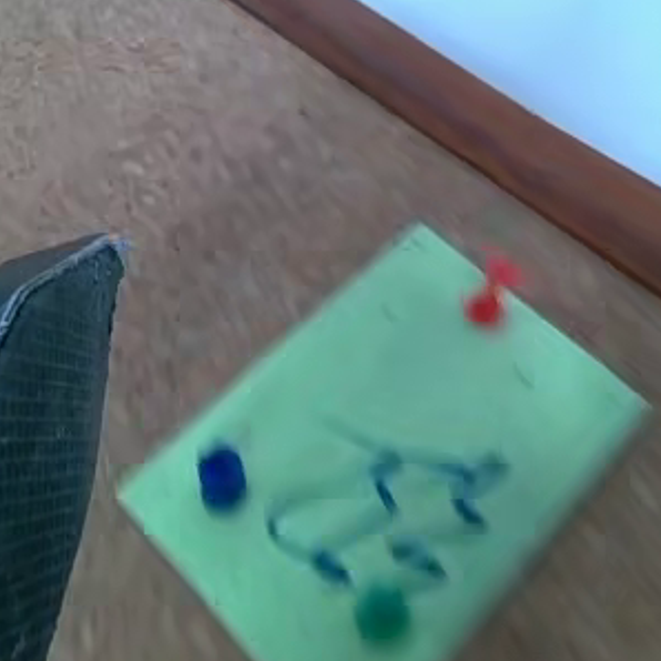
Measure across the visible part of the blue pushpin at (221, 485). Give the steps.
True size ≈ 1.1 cm
Opposite edges: (221, 444), (221, 511)
Size in the image = 511 − 444 = 67 px
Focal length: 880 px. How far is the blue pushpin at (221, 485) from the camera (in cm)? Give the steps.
Distance from the camera = focal length × true size ÷ size in the image = 880 × 1.1 ÷ 67 = 14.4 cm
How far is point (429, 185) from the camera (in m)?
0.180
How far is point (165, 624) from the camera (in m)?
0.136
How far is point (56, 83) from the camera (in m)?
0.192
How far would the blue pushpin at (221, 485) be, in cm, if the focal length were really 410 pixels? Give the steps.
Distance from the camera = focal length × true size ÷ size in the image = 410 × 1.1 ÷ 67 = 6.7 cm
